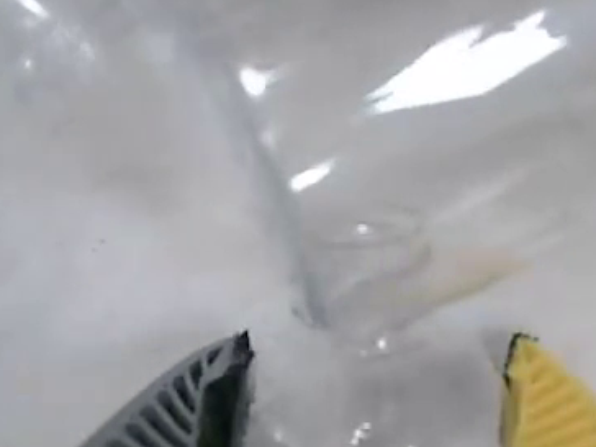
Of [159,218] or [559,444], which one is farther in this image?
[159,218]

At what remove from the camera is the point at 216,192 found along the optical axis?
12.3 cm

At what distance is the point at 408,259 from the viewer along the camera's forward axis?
0.402 ft

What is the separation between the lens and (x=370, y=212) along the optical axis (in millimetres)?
121

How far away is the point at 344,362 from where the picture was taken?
0.407ft

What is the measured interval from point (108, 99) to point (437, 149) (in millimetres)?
53

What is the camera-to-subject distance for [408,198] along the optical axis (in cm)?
12.0

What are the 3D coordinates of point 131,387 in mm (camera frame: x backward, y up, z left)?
(-136, -30, 30)

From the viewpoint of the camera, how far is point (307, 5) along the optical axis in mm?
113

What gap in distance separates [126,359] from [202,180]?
0.04 m

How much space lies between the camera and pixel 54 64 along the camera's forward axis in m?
0.12

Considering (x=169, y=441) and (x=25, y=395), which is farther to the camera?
(x=25, y=395)

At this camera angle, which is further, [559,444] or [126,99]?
[126,99]

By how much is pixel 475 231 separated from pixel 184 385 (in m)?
0.05

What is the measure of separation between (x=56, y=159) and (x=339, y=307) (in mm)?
53

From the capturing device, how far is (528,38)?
11.0 cm

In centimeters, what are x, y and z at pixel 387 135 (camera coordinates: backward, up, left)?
(-11.7, 1.4, -1.4)

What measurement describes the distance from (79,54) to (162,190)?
2.5 cm

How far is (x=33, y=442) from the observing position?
0.465 ft

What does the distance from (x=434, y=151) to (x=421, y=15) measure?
21 mm

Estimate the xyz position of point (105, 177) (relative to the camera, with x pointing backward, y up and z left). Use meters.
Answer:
(-0.124, 0.008, 0.032)
